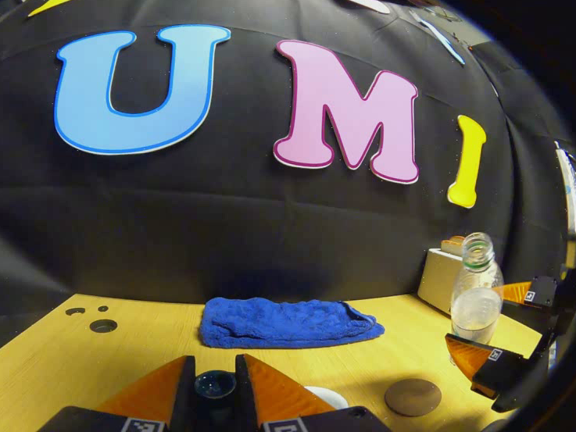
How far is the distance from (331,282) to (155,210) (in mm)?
412

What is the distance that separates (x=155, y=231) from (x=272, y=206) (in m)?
0.224

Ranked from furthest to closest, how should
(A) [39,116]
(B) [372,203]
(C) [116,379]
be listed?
(B) [372,203]
(A) [39,116]
(C) [116,379]

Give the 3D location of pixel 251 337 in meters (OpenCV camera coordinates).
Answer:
(-0.052, 0.236, 0.382)

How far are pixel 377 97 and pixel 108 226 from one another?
0.626 meters

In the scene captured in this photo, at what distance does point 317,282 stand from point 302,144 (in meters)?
0.329

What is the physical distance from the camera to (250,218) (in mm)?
455

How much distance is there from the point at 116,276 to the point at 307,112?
542 mm

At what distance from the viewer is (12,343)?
0.531ft

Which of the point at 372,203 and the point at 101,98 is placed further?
the point at 372,203

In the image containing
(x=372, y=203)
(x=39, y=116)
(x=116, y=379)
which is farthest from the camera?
(x=372, y=203)

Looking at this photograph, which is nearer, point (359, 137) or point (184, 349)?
point (184, 349)

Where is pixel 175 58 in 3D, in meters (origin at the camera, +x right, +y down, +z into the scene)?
(-0.164, -0.328, 0.331)

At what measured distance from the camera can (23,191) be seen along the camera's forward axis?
268 mm

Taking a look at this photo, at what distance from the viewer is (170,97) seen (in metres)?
0.345

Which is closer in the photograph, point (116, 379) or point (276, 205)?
point (116, 379)

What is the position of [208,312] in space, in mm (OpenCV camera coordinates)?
(-149, 214, 437)

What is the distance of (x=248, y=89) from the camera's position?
1.285 ft

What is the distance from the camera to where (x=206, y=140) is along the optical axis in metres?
0.390

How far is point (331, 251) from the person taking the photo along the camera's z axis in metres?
0.524

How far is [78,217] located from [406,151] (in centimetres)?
69.7

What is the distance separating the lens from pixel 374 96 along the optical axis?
18.18 inches

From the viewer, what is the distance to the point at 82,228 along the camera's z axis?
0.352 meters
